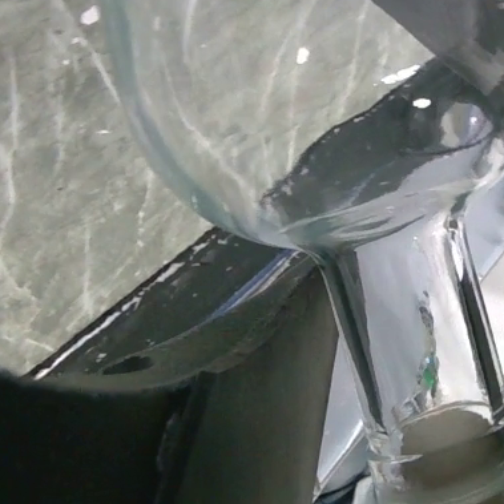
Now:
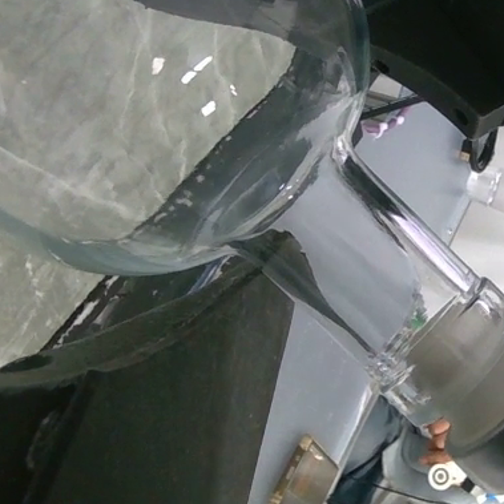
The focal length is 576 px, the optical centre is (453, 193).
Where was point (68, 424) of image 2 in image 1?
on the gripper
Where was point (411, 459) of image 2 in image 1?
[384, 497]
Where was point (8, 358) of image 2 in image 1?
[96, 299]
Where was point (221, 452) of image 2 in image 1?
on the gripper
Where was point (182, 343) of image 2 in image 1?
on the gripper
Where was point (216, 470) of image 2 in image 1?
on the gripper
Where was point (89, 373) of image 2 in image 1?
on the gripper
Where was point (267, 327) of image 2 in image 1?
on the gripper
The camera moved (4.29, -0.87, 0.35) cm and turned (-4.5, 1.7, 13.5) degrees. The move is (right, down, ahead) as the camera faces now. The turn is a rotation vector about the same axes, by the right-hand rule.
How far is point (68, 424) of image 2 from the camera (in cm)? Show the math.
In image 1: it moves with the camera, so can't triangulate
Estimated depth ≈ 6.1 cm
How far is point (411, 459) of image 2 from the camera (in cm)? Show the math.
In image 1: (384, 497)
Lens distortion: small
Without the rotation = (384, 497) rotated by (4.5, -1.7, -13.5) degrees = (435, 452)
Disparity in x = 435 − 411 = 24 px
Pixels from centre = 435 − 453 = -18 px
Depth = (focal length × move right − pixels from centre × move ahead) / disparity = (576 × 4.29 − (-18) × 0.35) / 24 = (2471.04 − (-6.3)) / 24 = 2477.34 / 24 = 103.2 cm
